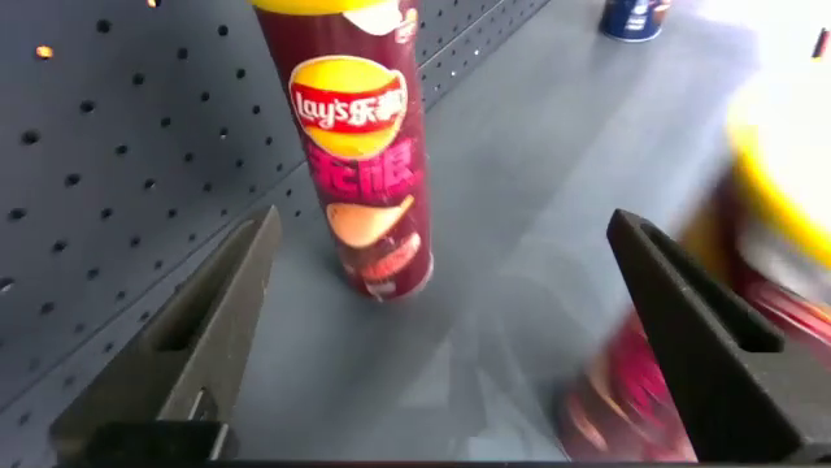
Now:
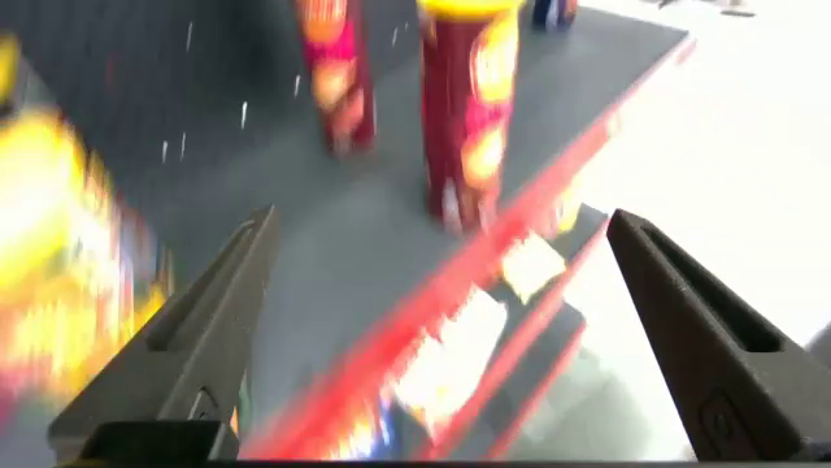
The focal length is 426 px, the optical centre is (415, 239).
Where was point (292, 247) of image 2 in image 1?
out of view
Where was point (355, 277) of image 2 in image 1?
out of view
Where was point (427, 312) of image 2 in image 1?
out of view
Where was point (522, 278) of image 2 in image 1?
hidden
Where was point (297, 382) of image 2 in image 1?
out of view
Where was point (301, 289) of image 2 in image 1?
out of view
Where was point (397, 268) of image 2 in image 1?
out of view
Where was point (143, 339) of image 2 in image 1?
on the gripper
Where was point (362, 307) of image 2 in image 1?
out of view
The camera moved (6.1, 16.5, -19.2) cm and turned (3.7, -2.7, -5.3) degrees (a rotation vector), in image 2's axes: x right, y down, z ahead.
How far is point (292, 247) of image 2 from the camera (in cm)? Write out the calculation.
Match in image 1: out of view, so can't triangulate
Estimated depth ≈ 39.3 cm
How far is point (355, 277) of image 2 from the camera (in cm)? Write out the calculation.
Match in image 1: out of view, so can't triangulate
Estimated depth ≈ 36.1 cm
